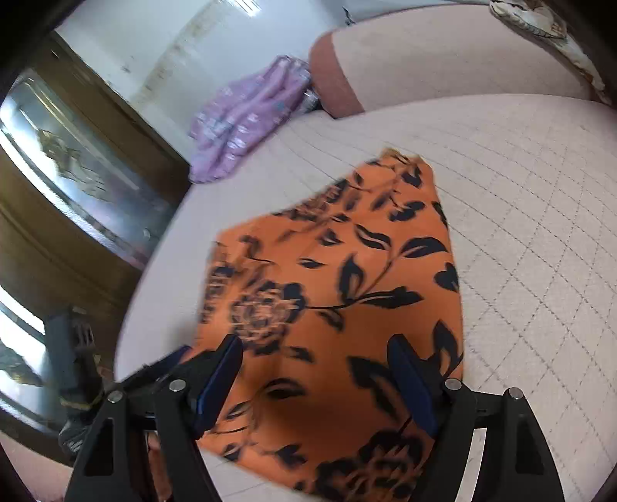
**Is pixel [421, 107] further back in the scene than pixel [182, 132]?
A) Yes B) No**
B) No

**Is pixel [272, 128] further back in the scene than pixel [423, 369]?
A) Yes B) No**
A) Yes

**Is pixel [253, 162] further back in the scene than pixel [174, 327]?
A) No B) Yes**
B) Yes

